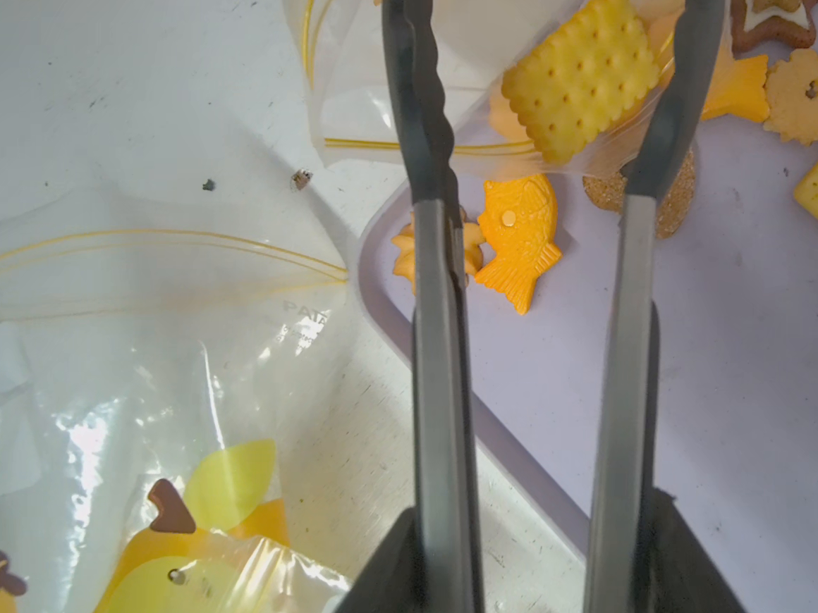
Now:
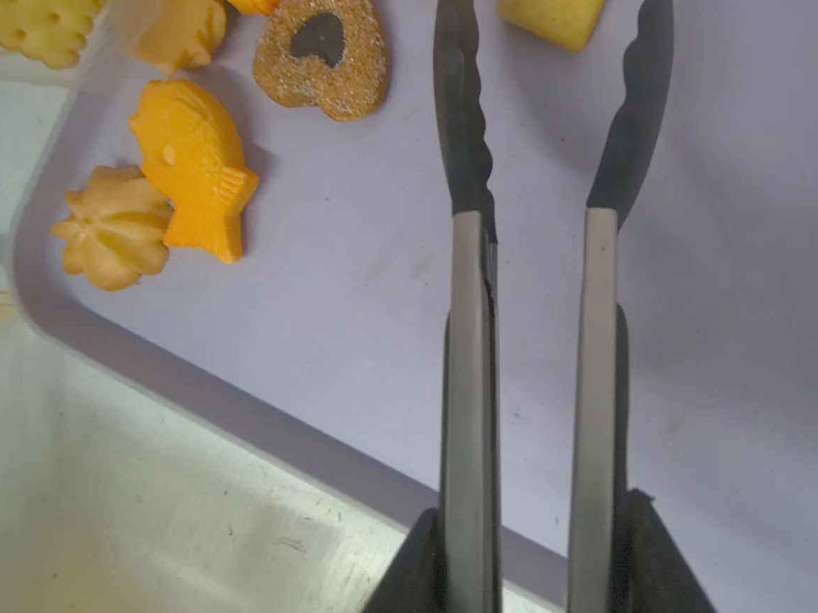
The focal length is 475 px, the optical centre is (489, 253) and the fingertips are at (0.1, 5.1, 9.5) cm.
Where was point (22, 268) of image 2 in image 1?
[364, 261]
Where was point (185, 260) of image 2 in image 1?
[486, 298]
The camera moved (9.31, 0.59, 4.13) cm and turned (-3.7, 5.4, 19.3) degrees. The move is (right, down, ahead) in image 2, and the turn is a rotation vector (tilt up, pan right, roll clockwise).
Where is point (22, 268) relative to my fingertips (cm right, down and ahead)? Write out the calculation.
Match in image 1: (364, 261)
Lens distortion: small
With the camera's turn undone = (364, 261) rotated by (3.7, -5.4, -19.3) degrees = (321, 280)
Disparity in x = 321 - 22 = 299 px
Pixels from centre = 321 - 489 = -168 px
Depth = (focal length * move right - pixels from centre * move ahead) / disparity = (475 * 9.31 - (-168) * 4.13) / 299 = (4422.25 - (-693.84)) / 299 = 5116.09 / 299 = 17.1 cm
Right of the camera = (x - centre x) * depth / focal length = (22 - 489) * 17.1 / 475 = -16.8 cm
Down from the camera = (y - centre y) * depth / focal length = (268 - 253) * 17.1 / 475 = 0.5 cm
Offset = (right, down, depth) - fingertips = (-16.8, 0.5, 17.1) - (0.1, 5.1, 9.5) = (-16.9, -4.6, 7.6) cm
Is that point where the fingertips would close? no
